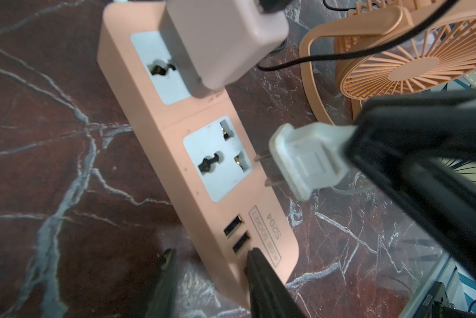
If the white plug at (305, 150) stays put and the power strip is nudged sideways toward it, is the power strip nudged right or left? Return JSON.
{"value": "right"}
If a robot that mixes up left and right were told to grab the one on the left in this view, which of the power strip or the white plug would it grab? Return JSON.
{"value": "the white plug"}
